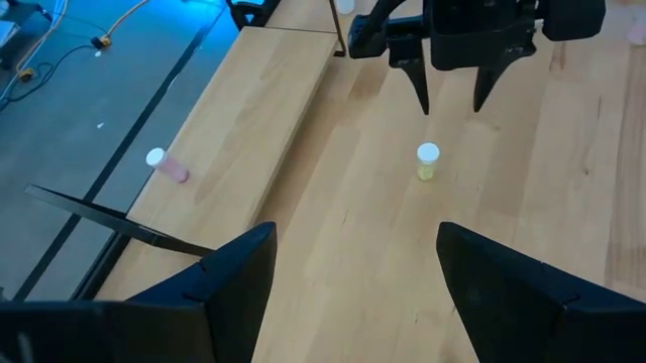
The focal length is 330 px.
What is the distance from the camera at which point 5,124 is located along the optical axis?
88.95 inches

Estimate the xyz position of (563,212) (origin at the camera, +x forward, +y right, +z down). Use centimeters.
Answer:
(40.0, 29.4, 3.4)

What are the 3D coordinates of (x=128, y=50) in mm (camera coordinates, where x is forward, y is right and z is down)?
(2307, -1408, -956)

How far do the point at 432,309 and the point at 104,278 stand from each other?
1.584 ft

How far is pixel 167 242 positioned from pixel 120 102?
2200mm

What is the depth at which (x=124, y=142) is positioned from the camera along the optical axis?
190.9cm

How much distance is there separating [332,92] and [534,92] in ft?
1.016

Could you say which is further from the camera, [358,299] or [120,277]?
[120,277]

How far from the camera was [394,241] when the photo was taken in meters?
0.430

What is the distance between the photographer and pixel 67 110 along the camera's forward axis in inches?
85.66

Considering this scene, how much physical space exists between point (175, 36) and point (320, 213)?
2.328m

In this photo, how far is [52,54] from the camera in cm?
250.9

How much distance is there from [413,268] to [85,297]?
47.9cm

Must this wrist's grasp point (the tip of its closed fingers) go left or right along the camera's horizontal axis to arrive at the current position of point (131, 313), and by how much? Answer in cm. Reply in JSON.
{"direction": "left", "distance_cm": 3.5}

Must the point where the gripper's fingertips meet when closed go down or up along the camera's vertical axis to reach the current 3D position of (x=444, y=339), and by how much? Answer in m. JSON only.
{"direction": "down", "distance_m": 0.157}

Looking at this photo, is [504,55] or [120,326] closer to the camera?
[120,326]

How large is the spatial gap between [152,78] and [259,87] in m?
1.938

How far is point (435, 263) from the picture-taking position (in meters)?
0.407

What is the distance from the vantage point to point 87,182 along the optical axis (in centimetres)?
183.8

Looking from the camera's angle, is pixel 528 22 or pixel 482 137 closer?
pixel 528 22

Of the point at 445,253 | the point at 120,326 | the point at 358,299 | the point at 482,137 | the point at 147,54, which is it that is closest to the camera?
the point at 120,326

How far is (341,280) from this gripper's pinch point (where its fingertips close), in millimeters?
331

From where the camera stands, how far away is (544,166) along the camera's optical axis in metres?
0.429

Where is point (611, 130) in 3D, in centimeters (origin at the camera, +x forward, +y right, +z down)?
(43.1, 38.0, -7.2)

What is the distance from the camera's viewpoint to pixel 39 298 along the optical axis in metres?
1.558

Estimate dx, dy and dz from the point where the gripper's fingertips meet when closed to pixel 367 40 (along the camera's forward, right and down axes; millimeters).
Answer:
(174, 26, -145)

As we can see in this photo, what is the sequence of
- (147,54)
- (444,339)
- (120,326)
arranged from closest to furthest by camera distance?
(120,326) < (444,339) < (147,54)
